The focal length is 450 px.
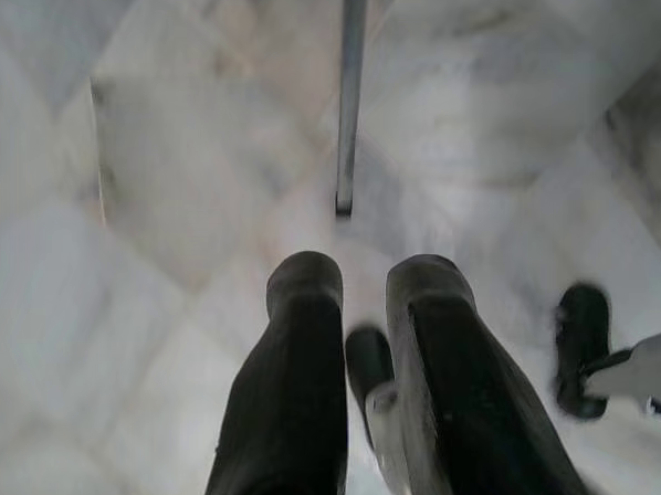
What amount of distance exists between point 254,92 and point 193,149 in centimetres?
11.6

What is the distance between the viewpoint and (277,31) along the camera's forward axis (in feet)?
2.025

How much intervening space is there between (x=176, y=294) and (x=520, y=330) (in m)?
0.490

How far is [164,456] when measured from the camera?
2.119 ft

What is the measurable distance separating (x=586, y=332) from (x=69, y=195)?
0.726 meters

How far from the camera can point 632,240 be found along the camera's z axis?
24.61 inches

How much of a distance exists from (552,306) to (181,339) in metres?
0.528

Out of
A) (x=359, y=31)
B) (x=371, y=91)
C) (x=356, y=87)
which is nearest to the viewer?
(x=359, y=31)

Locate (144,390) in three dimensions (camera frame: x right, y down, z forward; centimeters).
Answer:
(-26.8, 20.6, 64.1)

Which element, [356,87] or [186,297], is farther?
[186,297]

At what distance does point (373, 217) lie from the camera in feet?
2.056

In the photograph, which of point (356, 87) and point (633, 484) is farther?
point (633, 484)

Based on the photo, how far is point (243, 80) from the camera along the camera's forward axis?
62.0cm

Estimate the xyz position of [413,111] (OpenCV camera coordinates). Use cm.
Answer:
(11.6, -18.9, 62.1)

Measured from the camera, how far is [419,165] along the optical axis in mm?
624

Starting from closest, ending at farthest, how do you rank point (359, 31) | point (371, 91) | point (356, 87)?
point (359, 31), point (356, 87), point (371, 91)

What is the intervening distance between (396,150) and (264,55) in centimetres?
22.4

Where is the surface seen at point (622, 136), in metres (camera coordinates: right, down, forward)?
(0.408, -0.155, 0.619)

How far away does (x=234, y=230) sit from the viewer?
629mm

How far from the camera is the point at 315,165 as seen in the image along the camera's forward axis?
0.623m

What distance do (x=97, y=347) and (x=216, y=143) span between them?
1.108 ft

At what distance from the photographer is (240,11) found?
0.617 metres

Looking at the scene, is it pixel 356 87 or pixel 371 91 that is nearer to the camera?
pixel 356 87
